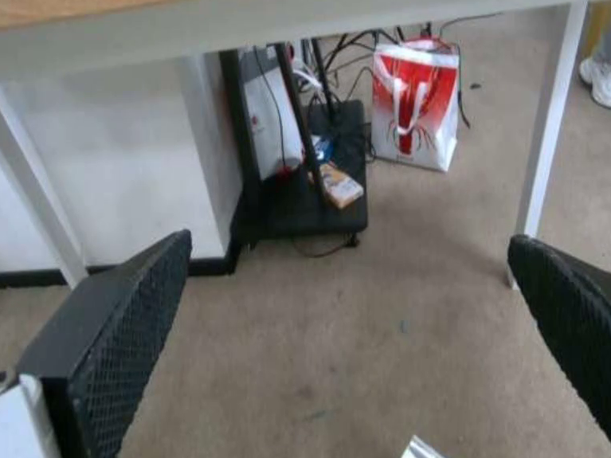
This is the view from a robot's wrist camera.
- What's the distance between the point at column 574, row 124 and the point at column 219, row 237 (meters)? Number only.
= 1.332
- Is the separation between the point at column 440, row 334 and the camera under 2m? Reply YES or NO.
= YES
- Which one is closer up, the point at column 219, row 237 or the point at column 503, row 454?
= point at column 503, row 454
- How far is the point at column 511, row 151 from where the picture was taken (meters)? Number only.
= 1.354
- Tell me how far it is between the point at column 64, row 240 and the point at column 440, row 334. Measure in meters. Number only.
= 1.008
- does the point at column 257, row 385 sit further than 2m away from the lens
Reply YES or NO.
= NO
